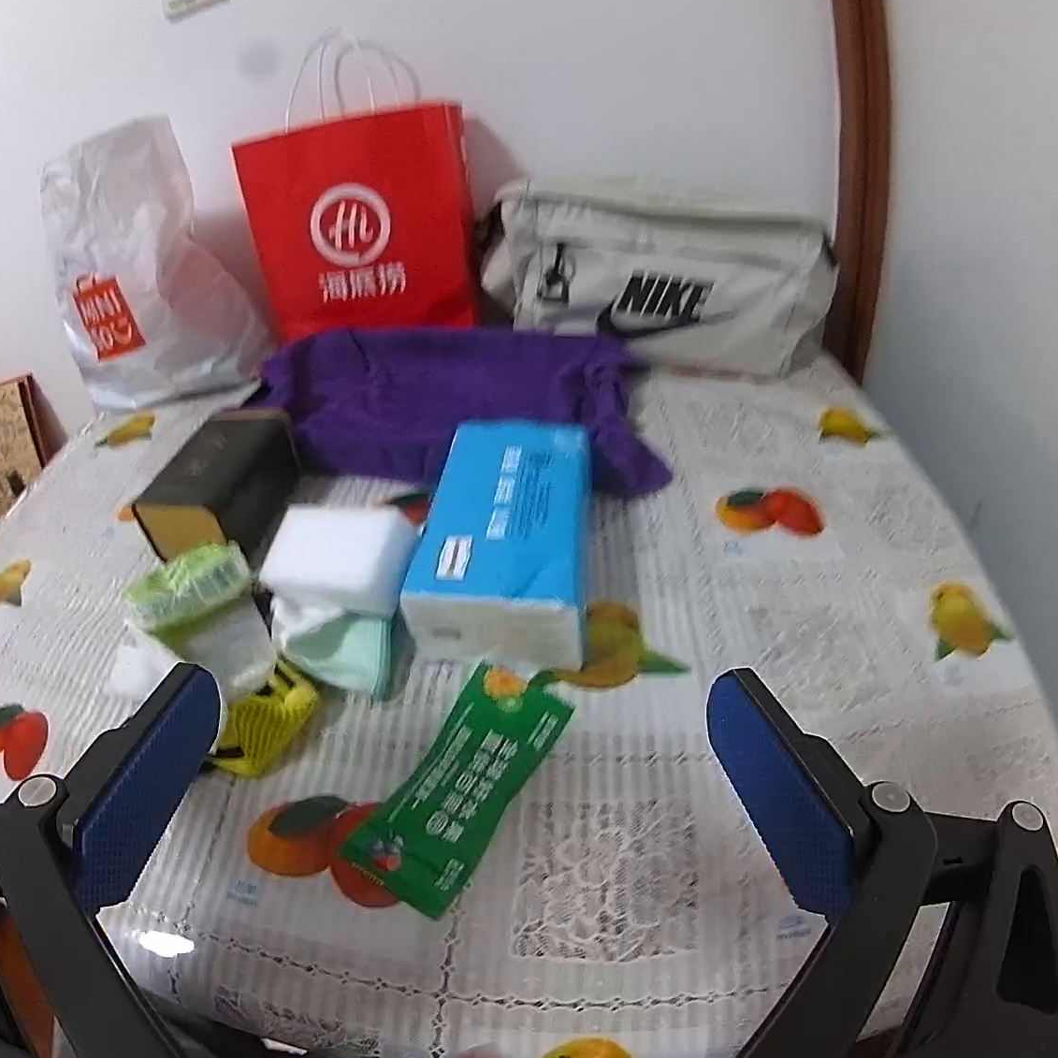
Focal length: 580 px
From the camera's view, the space between the green-white tissue packet at pixel (191, 589) and the blue tissue pack lies on which side of the green-white tissue packet at pixel (191, 589), right or left? right
Suppose a calibration error shifted a marker from the green-white tissue packet at pixel (191, 589) to the blue tissue pack. In which direction is the shift, right or left? right
If this image loads line by line from the top down, which of the flat green packet at pixel (467, 790) or the white sponge block at pixel (340, 557) appears on screen first? the white sponge block
